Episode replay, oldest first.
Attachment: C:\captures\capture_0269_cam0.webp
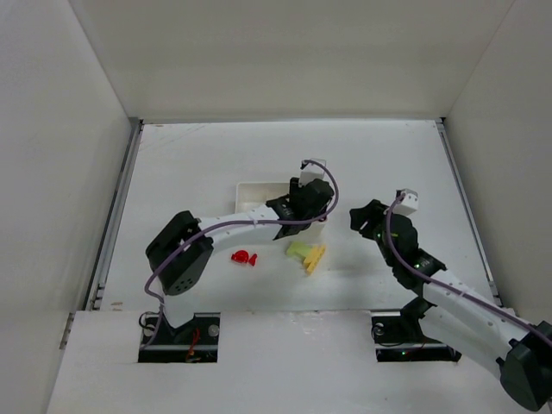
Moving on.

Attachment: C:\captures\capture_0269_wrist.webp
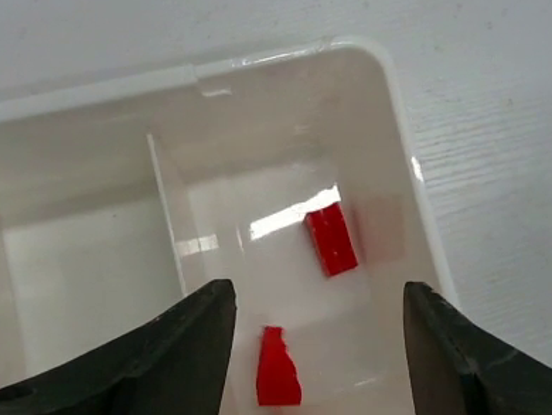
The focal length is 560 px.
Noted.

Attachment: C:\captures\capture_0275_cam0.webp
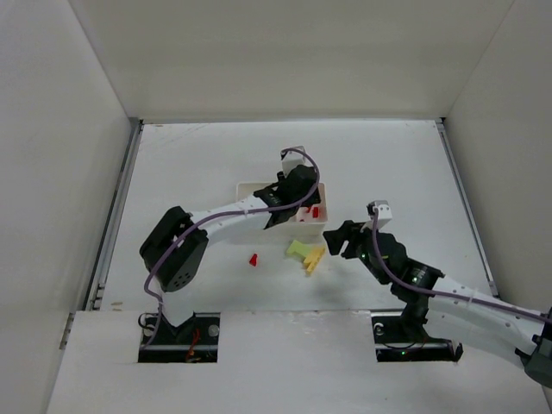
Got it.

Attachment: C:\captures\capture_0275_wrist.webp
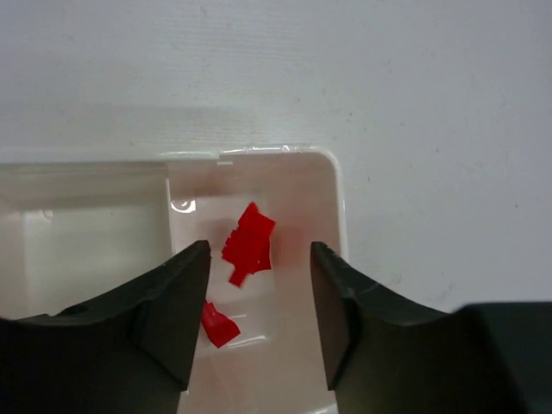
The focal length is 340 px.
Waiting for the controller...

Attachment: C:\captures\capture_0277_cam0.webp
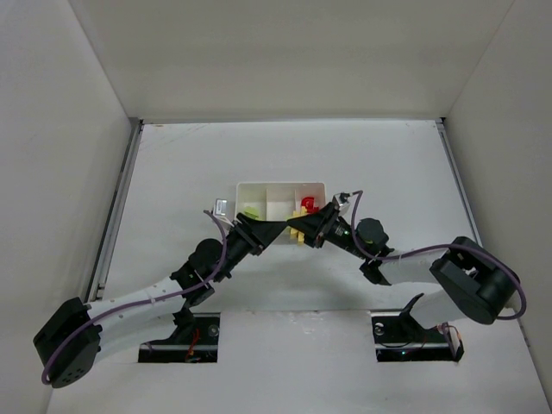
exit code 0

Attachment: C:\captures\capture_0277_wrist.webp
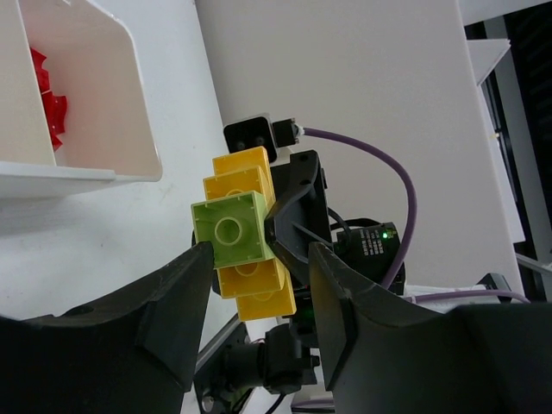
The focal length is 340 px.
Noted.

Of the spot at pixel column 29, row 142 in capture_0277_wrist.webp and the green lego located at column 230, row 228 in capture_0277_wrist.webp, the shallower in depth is the green lego located at column 230, row 228 in capture_0277_wrist.webp.
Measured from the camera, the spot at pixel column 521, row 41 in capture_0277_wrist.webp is 2699 mm away.
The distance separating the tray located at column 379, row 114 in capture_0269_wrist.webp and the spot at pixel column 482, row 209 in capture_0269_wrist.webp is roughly 107 mm.
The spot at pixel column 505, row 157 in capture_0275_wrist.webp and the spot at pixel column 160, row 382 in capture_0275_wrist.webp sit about 405 mm from each other.
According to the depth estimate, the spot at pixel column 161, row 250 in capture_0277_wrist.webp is 426 mm from the camera.
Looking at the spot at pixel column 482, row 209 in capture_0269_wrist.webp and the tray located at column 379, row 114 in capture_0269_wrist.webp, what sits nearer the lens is the tray located at column 379, row 114 in capture_0269_wrist.webp.
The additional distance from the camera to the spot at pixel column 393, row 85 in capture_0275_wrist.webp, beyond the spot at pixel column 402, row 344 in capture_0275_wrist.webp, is 263 mm.
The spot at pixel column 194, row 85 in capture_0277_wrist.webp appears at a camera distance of 646 mm.
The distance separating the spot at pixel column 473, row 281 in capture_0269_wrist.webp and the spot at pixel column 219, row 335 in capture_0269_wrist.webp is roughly 173 mm.
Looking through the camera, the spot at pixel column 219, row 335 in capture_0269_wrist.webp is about 136 mm away.
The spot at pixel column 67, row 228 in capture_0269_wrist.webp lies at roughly 273 mm from the camera.
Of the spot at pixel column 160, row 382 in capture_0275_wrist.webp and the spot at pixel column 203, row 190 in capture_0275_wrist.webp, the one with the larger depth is the spot at pixel column 203, row 190 in capture_0275_wrist.webp.
